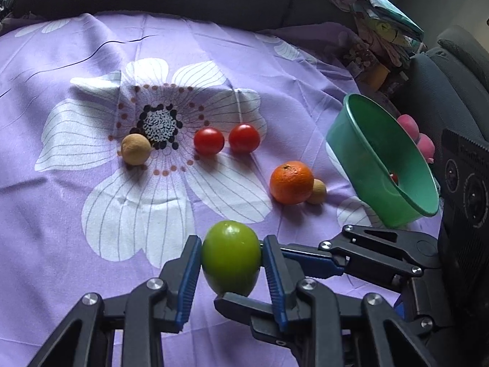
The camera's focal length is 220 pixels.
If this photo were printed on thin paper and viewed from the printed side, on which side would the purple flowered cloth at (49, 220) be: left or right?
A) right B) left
B
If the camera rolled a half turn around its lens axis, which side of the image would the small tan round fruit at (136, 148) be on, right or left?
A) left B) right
B
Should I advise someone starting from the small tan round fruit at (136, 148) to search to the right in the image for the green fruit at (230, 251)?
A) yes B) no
A
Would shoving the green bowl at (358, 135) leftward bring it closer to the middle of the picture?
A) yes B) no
A
